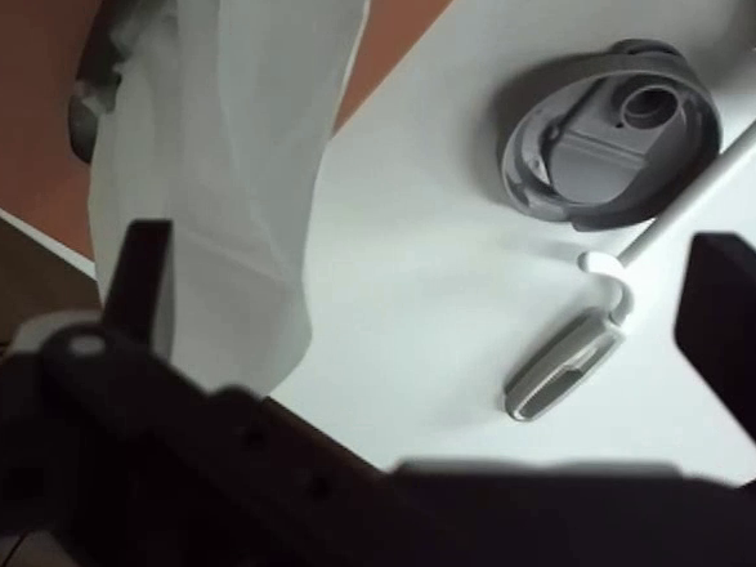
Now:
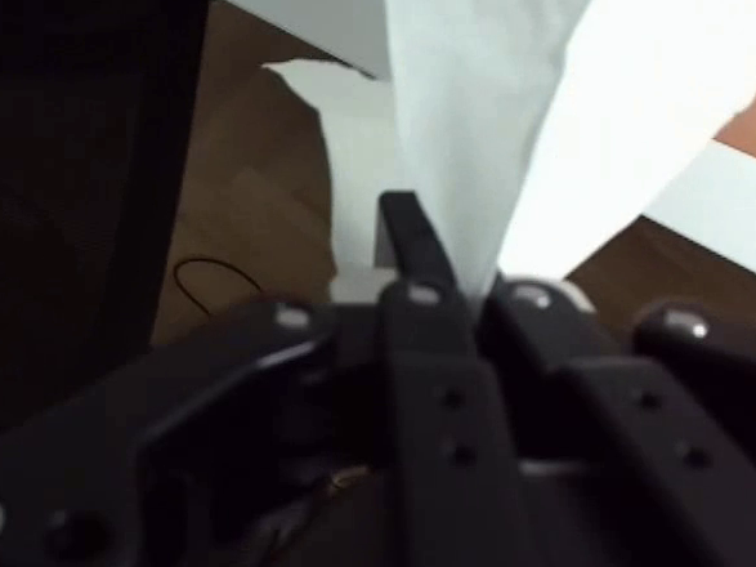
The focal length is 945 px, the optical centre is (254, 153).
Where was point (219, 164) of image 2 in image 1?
out of view
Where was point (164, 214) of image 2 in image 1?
out of view
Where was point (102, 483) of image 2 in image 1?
on the gripper
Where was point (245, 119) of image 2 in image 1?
out of view
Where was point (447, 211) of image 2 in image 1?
moved
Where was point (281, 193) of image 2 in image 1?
out of view
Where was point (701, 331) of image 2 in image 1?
on the gripper
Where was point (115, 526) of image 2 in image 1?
on the gripper
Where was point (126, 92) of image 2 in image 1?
out of view
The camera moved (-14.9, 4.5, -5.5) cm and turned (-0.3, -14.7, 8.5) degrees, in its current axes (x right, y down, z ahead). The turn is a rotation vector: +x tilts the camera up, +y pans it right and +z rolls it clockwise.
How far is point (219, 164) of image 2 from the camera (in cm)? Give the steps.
Same point in image 1: out of view, so can't triangulate
Estimated depth ≈ 168.4 cm
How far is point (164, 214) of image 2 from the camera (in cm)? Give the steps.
Same point in image 1: out of view, so can't triangulate
Estimated depth ≈ 58.6 cm
